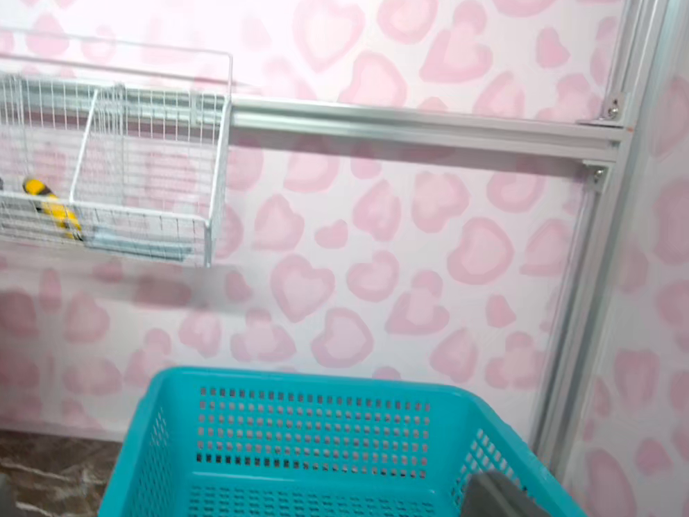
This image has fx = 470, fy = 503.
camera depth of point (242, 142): 50.0 cm
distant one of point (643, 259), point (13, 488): point (643, 259)
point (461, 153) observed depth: 54.1 cm
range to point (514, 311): 59.1 cm
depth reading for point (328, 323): 56.4 cm
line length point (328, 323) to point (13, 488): 37.6 cm
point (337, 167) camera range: 52.3 cm
